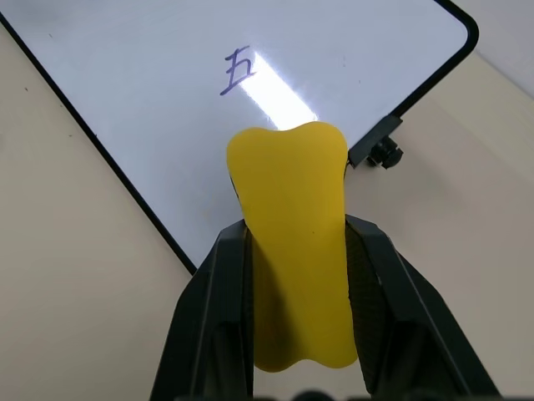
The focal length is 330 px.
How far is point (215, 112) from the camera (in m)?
0.196
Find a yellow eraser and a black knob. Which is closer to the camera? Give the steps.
Yellow eraser: pixel (289, 166), depth: about 9.1 cm
Black knob: pixel (384, 153), depth: about 17.3 cm
Depths: 9.1 < 17.3
Answer: yellow eraser
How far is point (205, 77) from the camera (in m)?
0.198
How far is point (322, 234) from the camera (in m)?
0.090
